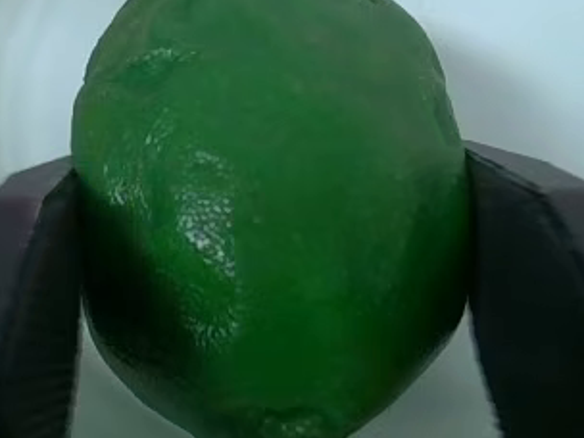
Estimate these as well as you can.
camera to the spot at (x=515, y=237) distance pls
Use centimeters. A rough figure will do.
8cm
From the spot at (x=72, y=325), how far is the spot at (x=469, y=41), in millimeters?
109mm
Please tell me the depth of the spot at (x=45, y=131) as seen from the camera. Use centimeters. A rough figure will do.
15cm
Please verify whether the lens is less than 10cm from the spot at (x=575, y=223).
Yes
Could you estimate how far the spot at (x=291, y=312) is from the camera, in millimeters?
79mm
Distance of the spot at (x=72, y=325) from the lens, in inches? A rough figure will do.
3in
